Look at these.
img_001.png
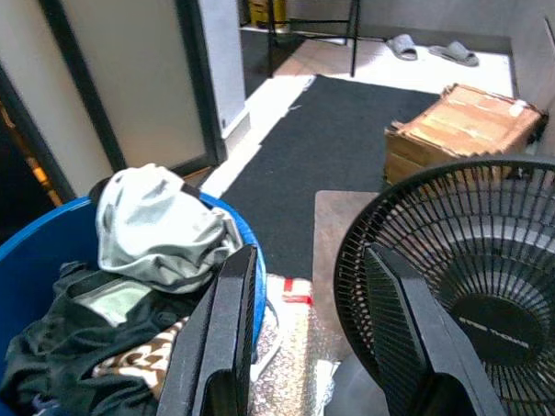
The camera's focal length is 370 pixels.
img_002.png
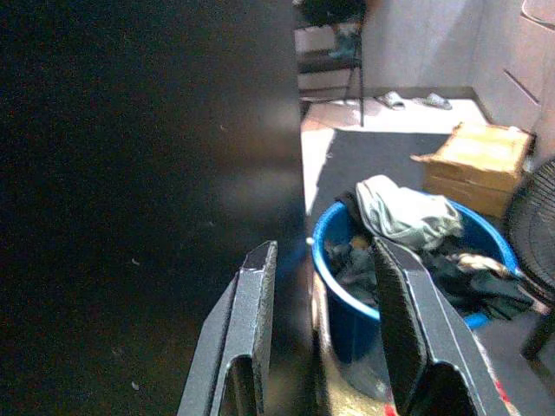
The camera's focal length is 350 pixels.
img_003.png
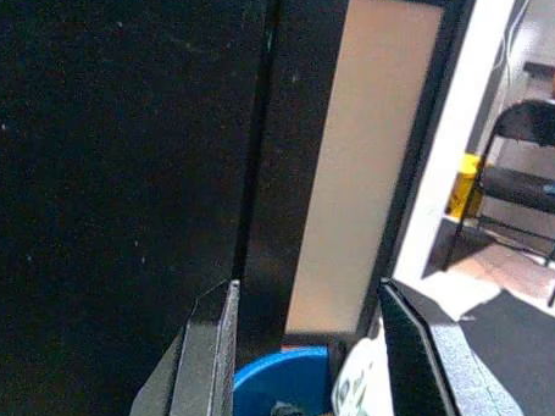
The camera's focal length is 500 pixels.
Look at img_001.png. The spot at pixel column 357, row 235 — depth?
about 40.0 centimeters
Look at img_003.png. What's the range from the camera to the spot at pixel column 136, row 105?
about 36.1 centimeters
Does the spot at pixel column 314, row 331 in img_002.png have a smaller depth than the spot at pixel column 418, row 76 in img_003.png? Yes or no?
yes
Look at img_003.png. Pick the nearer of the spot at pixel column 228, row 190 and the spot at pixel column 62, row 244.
the spot at pixel column 62, row 244
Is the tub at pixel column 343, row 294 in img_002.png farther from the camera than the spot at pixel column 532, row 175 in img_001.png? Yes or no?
yes
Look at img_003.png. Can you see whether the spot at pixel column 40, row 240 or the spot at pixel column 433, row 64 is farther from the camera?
the spot at pixel column 433, row 64
